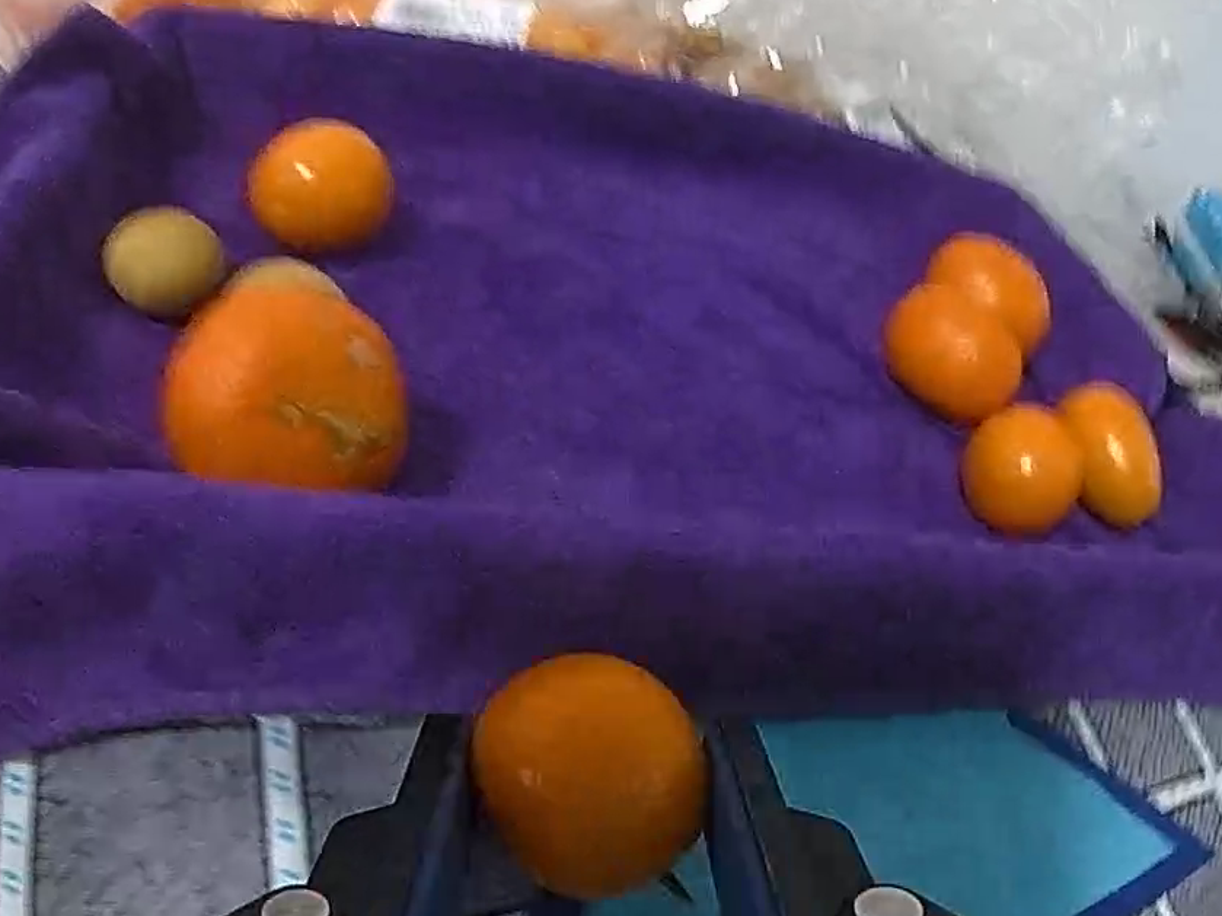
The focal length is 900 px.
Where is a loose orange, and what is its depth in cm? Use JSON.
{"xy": [589, 771], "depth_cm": 10.4}
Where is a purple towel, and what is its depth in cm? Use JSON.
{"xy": [632, 523], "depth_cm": 12.8}
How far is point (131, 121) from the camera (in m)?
0.190
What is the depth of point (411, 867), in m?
0.085
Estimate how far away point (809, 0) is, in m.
0.338
